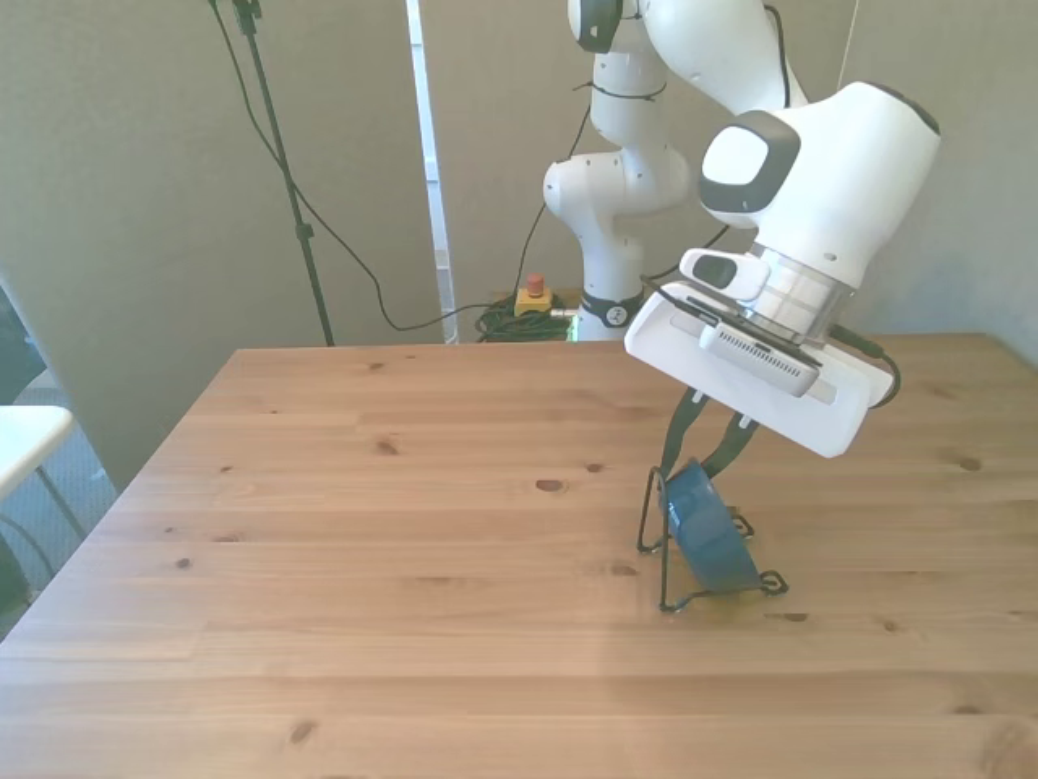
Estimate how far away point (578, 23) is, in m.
0.78
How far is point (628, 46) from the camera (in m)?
0.80
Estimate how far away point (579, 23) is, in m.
0.78
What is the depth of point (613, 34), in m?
0.78
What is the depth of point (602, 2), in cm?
74.3
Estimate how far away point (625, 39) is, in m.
0.79
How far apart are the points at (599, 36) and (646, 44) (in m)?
0.06
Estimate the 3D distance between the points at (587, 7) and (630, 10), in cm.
5.0
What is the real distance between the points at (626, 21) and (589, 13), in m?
0.05
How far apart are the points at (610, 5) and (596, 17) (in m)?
0.02
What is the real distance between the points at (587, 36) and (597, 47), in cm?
2.2
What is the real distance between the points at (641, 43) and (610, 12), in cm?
6.4
